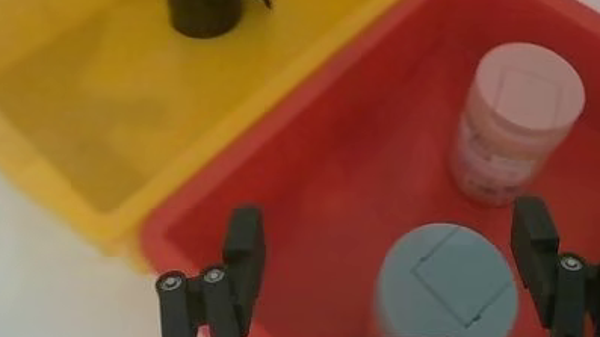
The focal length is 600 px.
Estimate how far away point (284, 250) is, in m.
0.295
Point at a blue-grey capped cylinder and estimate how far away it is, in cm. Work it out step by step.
Location: (449, 283)
Opposite edges: (378, 278), (515, 288)
Size in the image = √((515 - 378)² + (288 - 278)²) = 137 px
Real size ≈ 4.8 cm
Distance = focal length · real size / size in the image = 600 · 4.8 / 137 = 21.0 cm
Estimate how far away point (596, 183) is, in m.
0.331
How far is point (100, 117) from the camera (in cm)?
33.2
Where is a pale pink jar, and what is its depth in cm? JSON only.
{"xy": [520, 118], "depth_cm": 25.7}
